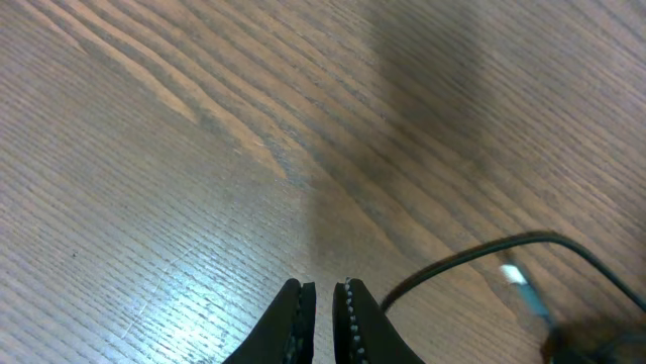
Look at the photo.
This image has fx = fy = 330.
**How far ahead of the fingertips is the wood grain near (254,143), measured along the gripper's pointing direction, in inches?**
Roughly 4.3 inches

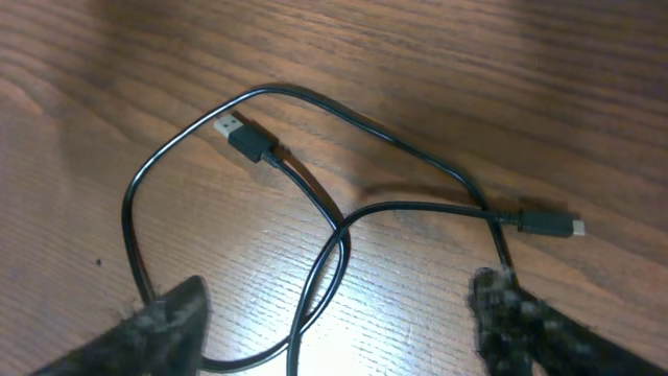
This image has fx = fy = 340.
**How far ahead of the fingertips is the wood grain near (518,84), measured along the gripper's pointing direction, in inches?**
Roughly 3.8 inches

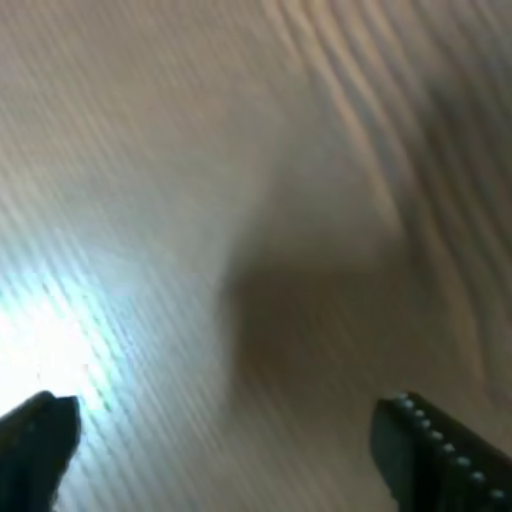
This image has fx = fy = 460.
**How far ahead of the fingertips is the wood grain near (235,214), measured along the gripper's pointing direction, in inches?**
Roughly 3.8 inches

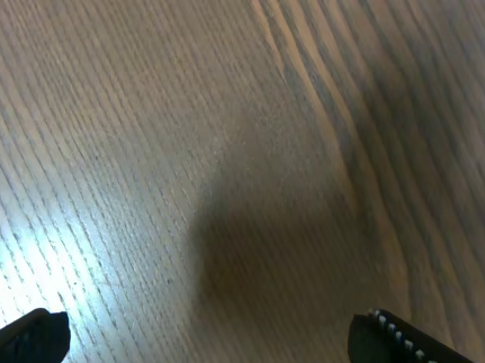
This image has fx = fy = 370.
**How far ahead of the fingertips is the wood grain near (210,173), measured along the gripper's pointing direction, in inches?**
Roughly 3.8 inches

